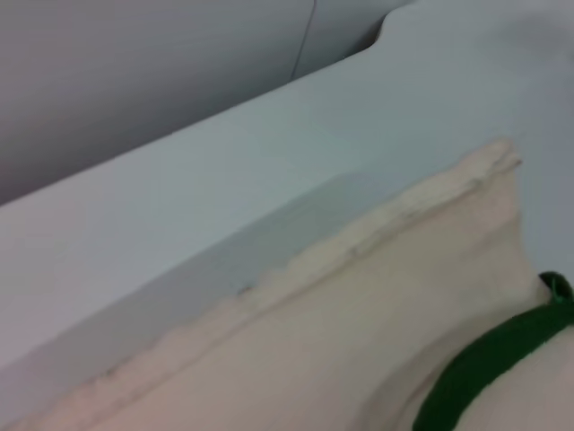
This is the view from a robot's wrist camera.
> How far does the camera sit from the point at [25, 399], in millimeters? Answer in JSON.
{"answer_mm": 213}
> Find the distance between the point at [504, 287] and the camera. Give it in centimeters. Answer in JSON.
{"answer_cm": 30}
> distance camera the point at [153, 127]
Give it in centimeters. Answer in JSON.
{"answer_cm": 33}
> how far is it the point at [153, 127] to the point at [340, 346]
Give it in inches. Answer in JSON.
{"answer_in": 7}
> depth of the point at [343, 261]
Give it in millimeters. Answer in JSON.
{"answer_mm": 280}
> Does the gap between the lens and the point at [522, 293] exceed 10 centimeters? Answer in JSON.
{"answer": true}
